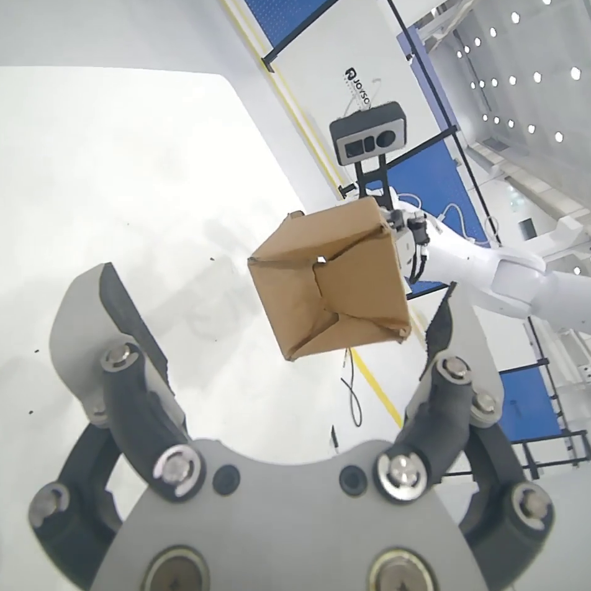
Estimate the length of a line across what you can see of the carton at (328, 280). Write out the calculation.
Physical size ~ 8.7 cm
Edge pixels: (259, 295), (399, 266)
Size in the image = sqrt((399 - 259)**2 + (295 - 266)**2) = 143 px
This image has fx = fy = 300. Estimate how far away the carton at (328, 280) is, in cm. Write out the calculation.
Depth = focal length * physical size / size in the image = 300 * 8.7 / 143 = 18.3 cm
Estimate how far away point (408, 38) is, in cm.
234.1
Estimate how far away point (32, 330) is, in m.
0.203
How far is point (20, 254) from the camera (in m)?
0.213
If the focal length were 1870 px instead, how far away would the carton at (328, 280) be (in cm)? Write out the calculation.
Depth = focal length * physical size / size in the image = 1870 * 8.7 / 143 = 113.8 cm
